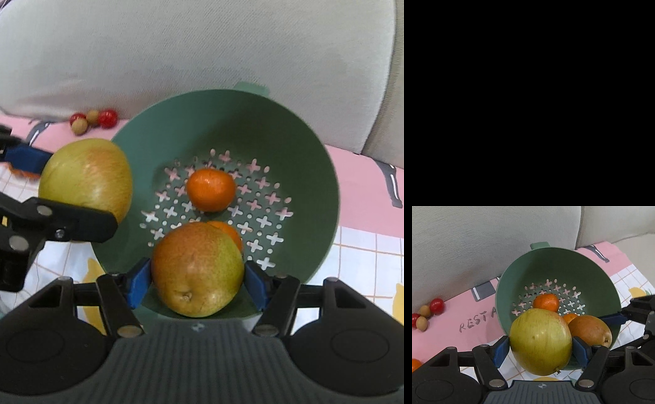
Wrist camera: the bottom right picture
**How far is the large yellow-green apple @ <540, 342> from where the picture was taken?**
The picture puts the large yellow-green apple @ <540, 342> at a depth of 0.114 meters.

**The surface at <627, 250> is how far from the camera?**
The camera is separated from the surface at <627, 250> by 0.404 meters.

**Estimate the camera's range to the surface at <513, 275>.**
The depth at the surface at <513, 275> is 0.227 meters.

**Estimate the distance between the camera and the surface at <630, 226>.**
The range from the camera to the surface at <630, 226> is 0.417 meters.

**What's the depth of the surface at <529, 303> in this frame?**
The surface at <529, 303> lies at roughly 0.267 meters from the camera.

